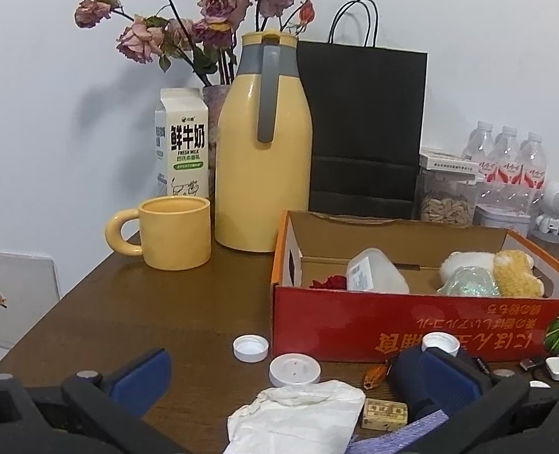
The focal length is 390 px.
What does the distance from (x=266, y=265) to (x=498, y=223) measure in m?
0.433

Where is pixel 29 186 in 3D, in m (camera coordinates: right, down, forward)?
(-0.613, -0.110, 0.813)

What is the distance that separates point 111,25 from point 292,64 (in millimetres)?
467

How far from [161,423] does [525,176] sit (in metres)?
0.768

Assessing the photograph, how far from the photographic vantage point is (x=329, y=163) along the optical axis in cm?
64.6

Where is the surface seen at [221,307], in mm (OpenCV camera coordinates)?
(-61, 83, 395)

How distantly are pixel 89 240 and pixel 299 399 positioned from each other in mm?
759

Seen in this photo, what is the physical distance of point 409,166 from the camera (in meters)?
0.626

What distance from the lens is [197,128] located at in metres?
0.596

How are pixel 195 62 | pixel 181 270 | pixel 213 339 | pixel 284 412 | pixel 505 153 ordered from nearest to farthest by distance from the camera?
pixel 284 412 < pixel 213 339 < pixel 181 270 < pixel 195 62 < pixel 505 153

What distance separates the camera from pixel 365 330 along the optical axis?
29.5 cm

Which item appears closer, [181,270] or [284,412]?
[284,412]

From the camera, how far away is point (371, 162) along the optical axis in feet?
2.085

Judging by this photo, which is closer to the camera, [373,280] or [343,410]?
[343,410]

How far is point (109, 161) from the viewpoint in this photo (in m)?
0.784

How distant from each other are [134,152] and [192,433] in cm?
66.9

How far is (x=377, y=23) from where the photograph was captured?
2.182 ft

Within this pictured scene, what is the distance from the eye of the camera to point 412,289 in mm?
453

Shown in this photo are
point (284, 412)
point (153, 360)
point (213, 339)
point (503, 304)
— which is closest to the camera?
point (153, 360)

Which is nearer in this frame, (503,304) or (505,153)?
(503,304)

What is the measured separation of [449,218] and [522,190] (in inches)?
8.40

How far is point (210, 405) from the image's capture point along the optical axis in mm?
256

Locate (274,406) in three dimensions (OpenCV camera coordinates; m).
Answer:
(-0.004, 0.120, 0.242)
